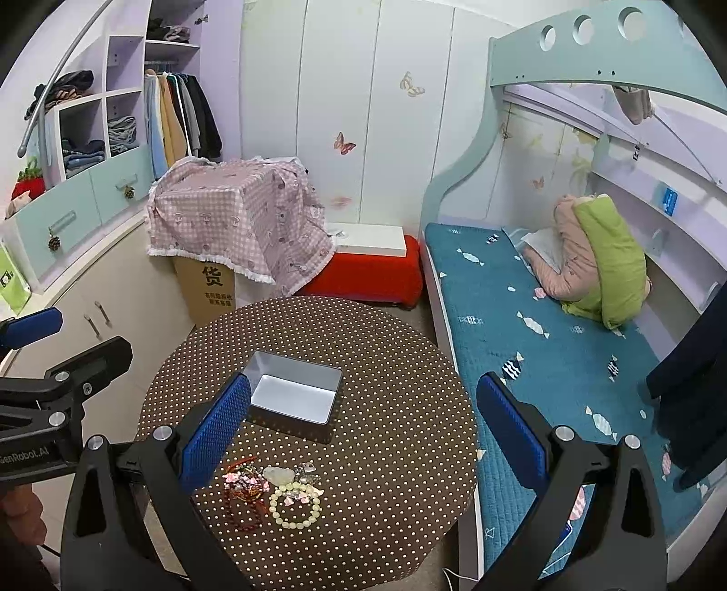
<question>What is the distance between the camera and the surface at (177, 262) (inches)?</question>
<answer>40.8 inches</answer>
<question>the surface at (162, 341) further than 30 inches from cam
Return a boolean.</question>
<answer>true</answer>
<question>How far back from the lens is the surface at (595, 250) (inches)?</question>
<answer>35.0 inches</answer>
<question>The surface at (195, 101) is how far from the surface at (595, 250) (inches)?</question>
<answer>78.1 inches</answer>
<question>Which lies at the greater depth: the surface at (374, 505) or the surface at (400, 63)?</question>
<answer>the surface at (400, 63)</answer>
<question>Tell me how far it is between the surface at (374, 505) and the surface at (162, 341). I need it in inches.</question>
<answer>47.6 inches</answer>
<question>What depth does the camera see the surface at (381, 79) at (inches)?</question>
<answer>44.0 inches</answer>
<question>If I'm looking through this camera, how far away is the surface at (195, 101) (inches)?</question>
<answer>37.2 inches</answer>
